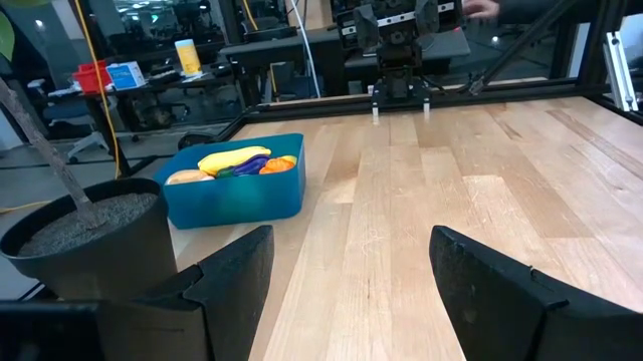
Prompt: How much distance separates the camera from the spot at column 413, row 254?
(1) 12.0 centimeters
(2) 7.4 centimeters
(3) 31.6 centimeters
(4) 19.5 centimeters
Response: 3

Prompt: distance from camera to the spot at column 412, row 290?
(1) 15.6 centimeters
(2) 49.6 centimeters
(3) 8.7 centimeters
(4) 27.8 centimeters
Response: 4

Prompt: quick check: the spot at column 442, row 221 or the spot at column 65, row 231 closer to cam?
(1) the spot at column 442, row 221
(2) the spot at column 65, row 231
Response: 2

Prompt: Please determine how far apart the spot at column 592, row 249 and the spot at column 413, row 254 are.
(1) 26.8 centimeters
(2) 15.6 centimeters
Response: 2

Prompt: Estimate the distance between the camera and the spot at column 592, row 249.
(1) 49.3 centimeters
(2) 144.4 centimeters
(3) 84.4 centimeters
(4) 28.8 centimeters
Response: 4

